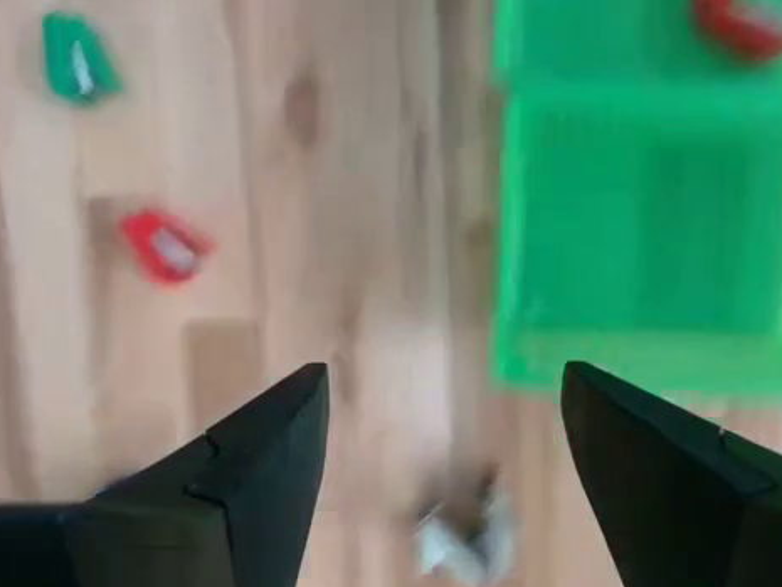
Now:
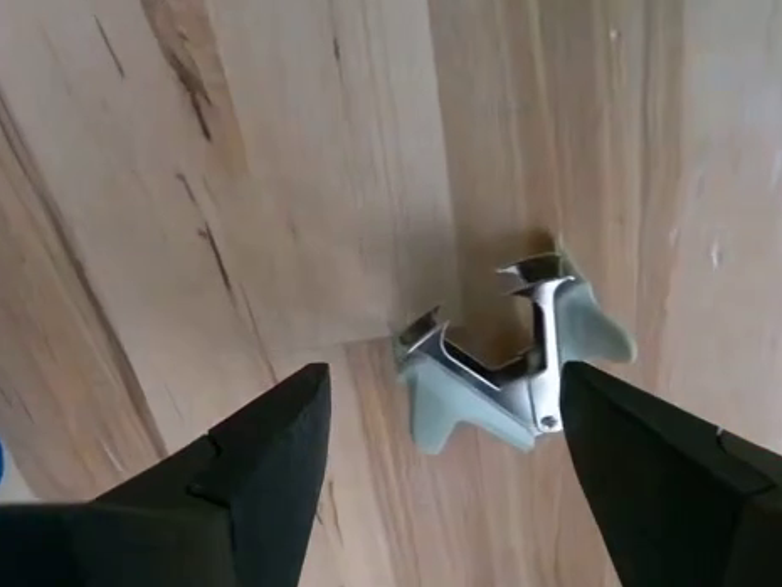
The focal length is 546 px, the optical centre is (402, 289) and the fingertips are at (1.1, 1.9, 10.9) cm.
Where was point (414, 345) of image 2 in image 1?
[426, 520]
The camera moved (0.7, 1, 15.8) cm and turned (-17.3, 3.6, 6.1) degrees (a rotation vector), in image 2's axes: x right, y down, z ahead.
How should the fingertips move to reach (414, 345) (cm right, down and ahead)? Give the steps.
Same point in image 1: (426, 520)
Lens distortion: too large to triangulate
Depth by eye ≈ 13.2 cm
Right of the camera = (x - centre x) * depth / focal length = (414 - 402) * 13.2 / 546 = 0.3 cm
Down from the camera = (y - centre y) * depth / focal length = (345 - 289) * 13.2 / 546 = 1.4 cm
Offset = (right, down, depth) - fingertips = (0.3, 1.4, 13.2) - (1.1, 1.9, 10.9) = (-0.8, -0.5, 2.3) cm
Would the fingertips close on that exact spot? no
